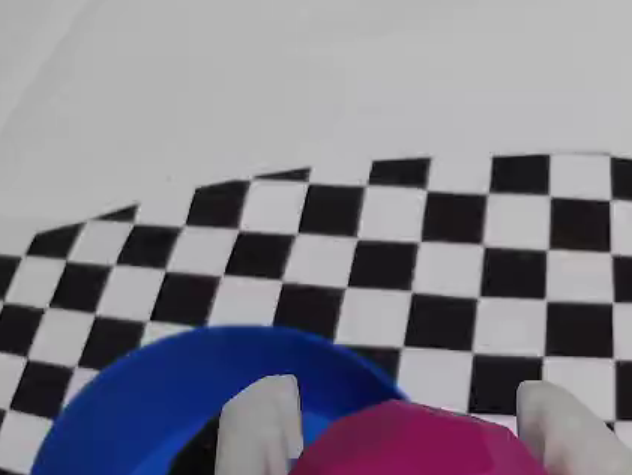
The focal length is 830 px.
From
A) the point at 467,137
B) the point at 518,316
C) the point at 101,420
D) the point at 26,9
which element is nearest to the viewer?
the point at 101,420

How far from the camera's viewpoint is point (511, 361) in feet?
0.737

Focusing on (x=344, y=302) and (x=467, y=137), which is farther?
(x=467, y=137)

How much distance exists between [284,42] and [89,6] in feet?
0.411

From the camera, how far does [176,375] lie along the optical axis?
210mm

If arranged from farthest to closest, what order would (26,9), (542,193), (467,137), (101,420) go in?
(26,9) → (467,137) → (542,193) → (101,420)

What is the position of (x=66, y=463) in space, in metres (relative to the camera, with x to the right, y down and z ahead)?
(-0.066, 0.056, 0.192)

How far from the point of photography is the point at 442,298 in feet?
0.797

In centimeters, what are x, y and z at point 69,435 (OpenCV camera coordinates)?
(-6.4, 4.9, 19.3)

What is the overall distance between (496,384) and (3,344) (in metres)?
0.163

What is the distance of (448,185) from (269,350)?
0.323 ft

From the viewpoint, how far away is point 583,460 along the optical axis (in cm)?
8.6

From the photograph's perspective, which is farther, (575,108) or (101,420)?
(575,108)

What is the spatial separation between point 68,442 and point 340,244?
112 millimetres

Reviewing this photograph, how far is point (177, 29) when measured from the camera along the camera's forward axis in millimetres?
361

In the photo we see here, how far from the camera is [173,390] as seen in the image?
214mm

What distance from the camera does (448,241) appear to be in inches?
10.11

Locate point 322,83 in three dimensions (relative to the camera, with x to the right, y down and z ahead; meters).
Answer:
(0.001, -0.060, 0.316)

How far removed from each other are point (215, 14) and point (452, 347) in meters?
0.207

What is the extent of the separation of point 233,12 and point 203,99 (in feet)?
0.203

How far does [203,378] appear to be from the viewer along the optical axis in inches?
8.41

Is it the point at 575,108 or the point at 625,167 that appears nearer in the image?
the point at 625,167

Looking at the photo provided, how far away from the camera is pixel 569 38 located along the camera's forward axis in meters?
0.314
